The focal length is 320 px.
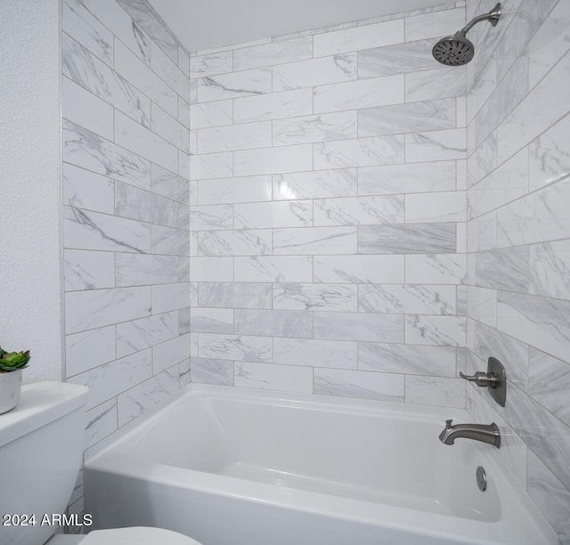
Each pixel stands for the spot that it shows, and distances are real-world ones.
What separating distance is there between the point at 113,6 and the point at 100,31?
0.58 ft

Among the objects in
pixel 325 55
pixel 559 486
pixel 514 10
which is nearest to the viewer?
pixel 559 486

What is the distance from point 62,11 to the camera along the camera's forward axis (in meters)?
1.13

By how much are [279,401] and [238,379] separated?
0.29 meters

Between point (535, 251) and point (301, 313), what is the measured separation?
1.12 metres

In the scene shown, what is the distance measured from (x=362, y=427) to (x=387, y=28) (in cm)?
204

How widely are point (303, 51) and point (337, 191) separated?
31.9 inches

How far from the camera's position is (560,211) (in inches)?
30.9

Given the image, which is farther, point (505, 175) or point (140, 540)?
point (505, 175)

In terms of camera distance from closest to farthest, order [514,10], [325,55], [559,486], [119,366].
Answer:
[559,486] → [514,10] → [119,366] → [325,55]

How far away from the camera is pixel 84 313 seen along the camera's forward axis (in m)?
1.21

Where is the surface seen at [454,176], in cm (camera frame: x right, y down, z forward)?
(84, -47, 159)

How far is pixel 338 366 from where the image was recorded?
1742 mm

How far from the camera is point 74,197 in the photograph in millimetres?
1178

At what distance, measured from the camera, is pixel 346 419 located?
1637 millimetres

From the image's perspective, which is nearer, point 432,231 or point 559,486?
point 559,486

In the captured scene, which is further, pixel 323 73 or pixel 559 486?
pixel 323 73

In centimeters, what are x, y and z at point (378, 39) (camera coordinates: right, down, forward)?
(48, -121, 167)

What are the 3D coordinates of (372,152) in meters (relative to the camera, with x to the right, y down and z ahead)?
(0.46, -0.62, 1.68)

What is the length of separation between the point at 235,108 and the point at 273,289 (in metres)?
1.08

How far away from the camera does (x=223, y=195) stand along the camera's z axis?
191 cm

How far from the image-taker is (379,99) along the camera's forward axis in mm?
1670

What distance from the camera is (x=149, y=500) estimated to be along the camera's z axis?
111 centimetres
